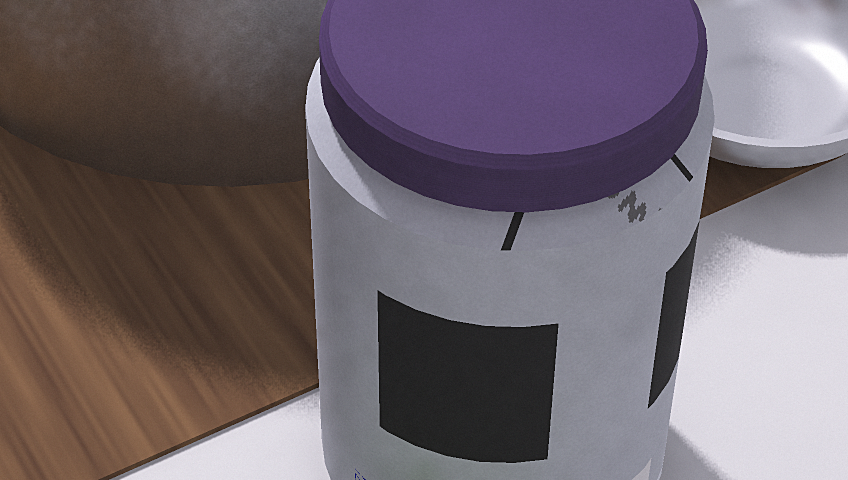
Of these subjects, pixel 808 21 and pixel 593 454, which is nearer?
pixel 593 454

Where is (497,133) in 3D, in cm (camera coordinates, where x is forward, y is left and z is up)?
(37.2, -1.3, 2.0)

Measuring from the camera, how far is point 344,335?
424 mm

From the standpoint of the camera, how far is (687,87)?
0.382 metres

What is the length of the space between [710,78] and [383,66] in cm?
21.2

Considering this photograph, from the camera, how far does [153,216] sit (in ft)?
1.783

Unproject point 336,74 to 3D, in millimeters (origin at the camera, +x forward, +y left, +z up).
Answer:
(384, 17, 31)

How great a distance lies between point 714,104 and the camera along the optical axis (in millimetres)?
569

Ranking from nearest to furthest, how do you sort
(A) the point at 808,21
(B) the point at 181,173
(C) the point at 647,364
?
(C) the point at 647,364
(B) the point at 181,173
(A) the point at 808,21

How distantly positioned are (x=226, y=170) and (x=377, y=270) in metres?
0.157

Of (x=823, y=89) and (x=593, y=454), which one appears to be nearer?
(x=593, y=454)

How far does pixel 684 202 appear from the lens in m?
0.395

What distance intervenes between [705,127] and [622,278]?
35 millimetres

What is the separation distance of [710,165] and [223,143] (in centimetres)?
13.3

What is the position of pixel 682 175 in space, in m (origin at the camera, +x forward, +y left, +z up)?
(0.392, -0.050, 0.012)

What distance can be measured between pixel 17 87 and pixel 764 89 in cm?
20.7

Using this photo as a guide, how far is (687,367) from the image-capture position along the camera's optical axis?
1.675 ft

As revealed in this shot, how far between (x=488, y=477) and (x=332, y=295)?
0.052 metres

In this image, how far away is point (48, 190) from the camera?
1.804 ft

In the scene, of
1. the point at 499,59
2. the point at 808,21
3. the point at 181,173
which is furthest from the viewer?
the point at 808,21

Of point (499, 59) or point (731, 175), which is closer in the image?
point (499, 59)

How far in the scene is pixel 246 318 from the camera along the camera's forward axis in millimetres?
519

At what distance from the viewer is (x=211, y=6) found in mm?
503
